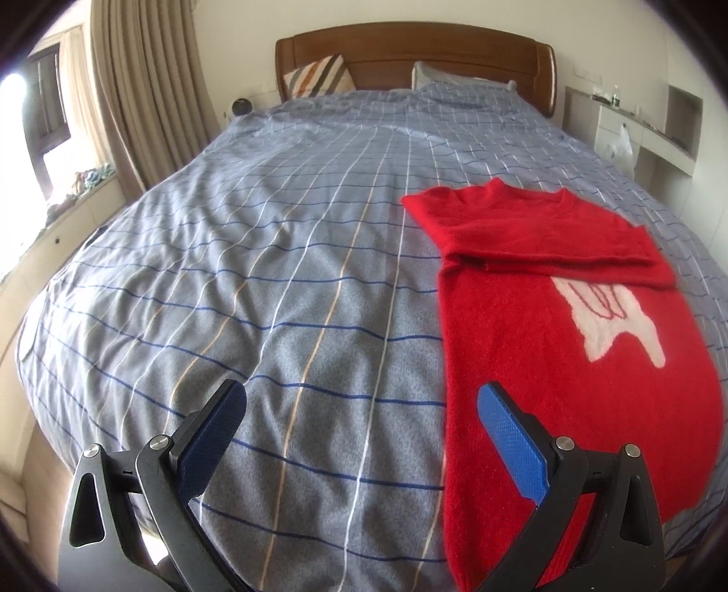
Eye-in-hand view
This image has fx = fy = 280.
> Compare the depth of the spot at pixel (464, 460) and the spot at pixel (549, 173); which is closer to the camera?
the spot at pixel (464, 460)
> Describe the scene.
A red garment with a white patch lies partly folded on a bed with a grey checked cover. Two black gripper fingers with blue pads reach in from the bottom of the view. Behind are a wooden headboard, pillows, and curtains by a bright window.
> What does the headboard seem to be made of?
Brown wood
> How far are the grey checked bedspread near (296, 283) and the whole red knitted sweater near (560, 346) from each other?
22.2 centimeters
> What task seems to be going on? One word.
Folding
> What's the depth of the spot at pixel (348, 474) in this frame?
13.5 centimeters
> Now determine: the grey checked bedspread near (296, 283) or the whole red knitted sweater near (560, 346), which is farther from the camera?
the grey checked bedspread
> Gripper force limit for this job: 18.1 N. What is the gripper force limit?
18.1 N
